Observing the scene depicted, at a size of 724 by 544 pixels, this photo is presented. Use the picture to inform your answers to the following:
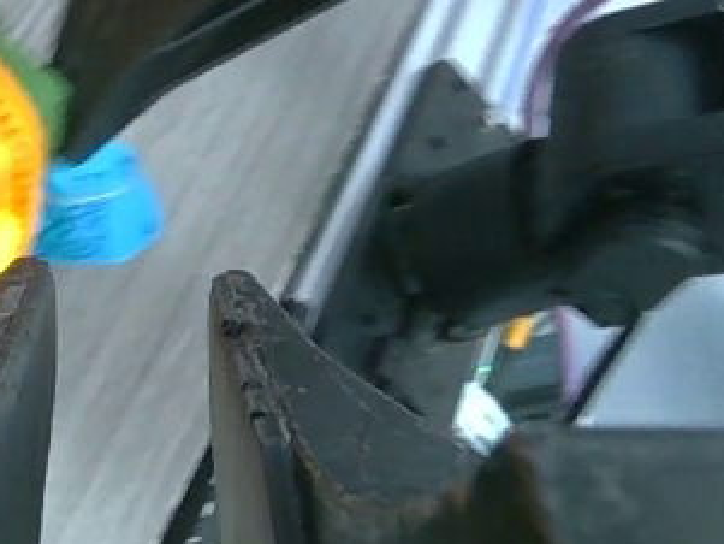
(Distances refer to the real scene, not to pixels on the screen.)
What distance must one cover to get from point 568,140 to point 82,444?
17.8cm

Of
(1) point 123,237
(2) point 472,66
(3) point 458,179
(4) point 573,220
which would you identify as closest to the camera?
(1) point 123,237

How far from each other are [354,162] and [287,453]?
0.353 m

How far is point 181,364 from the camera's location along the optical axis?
34.2 cm

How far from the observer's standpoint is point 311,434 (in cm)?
8.6

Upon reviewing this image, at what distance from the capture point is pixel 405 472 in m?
0.078

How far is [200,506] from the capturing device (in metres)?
0.334

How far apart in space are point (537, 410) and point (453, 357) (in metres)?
0.064

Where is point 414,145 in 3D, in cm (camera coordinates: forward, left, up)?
(44.7, -2.1, 5.3)

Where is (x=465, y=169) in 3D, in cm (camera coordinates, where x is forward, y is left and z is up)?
(40.3, -3.7, 3.9)

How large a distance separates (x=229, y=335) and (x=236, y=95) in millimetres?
280

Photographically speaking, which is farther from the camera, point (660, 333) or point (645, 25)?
point (660, 333)

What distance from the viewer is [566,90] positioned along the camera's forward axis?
0.354 m

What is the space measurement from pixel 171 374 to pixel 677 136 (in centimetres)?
16.9

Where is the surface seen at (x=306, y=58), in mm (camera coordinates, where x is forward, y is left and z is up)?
(429, 23, 88)

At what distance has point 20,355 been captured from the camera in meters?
0.113

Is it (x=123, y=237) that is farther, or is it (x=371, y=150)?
(x=371, y=150)

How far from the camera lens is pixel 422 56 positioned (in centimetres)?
48.7

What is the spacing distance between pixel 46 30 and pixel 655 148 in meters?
0.195

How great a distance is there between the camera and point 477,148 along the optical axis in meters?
0.479

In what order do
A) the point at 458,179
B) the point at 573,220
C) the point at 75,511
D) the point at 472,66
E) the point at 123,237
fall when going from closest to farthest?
the point at 123,237, the point at 75,511, the point at 573,220, the point at 458,179, the point at 472,66

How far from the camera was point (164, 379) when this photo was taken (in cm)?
33.5

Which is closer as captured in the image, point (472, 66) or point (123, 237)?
point (123, 237)
